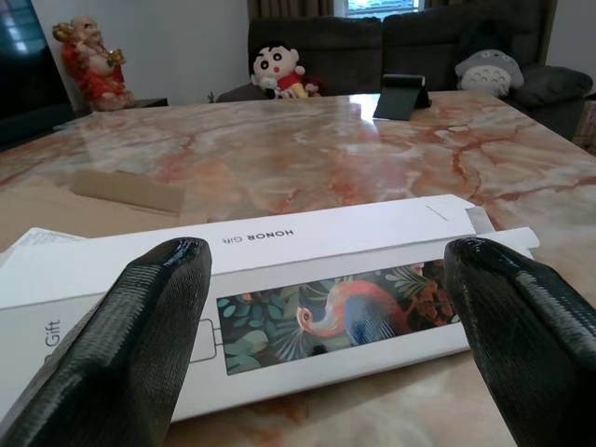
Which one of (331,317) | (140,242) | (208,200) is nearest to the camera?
(331,317)

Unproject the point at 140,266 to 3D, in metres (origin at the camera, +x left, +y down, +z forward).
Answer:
(0.033, 0.009, 0.077)

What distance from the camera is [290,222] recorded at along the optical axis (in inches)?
9.40

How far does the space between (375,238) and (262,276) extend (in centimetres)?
7.2

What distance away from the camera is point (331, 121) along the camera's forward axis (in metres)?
0.655

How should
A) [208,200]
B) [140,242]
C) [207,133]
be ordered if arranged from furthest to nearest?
[207,133], [208,200], [140,242]

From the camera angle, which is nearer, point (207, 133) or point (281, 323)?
point (281, 323)

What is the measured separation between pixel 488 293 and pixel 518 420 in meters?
0.024

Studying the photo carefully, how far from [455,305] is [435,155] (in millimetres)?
406

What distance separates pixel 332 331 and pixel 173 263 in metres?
0.122

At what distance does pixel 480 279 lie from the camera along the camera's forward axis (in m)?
0.083

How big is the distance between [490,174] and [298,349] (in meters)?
0.325

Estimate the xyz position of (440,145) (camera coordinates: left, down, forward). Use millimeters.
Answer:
(-186, -103, 499)

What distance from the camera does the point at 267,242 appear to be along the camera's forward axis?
8.53 inches

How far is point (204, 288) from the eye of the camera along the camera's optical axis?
0.332 feet

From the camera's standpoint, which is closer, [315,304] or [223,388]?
[223,388]

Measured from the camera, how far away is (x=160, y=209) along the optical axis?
0.363 metres

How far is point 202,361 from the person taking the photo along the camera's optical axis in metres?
0.166

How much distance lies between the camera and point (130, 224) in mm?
324

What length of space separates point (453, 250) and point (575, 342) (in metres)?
0.041

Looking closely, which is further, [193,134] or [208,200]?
[193,134]

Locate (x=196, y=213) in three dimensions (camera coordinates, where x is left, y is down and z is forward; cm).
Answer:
(10.3, -0.9, 37.1)

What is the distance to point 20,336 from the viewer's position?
0.520ft
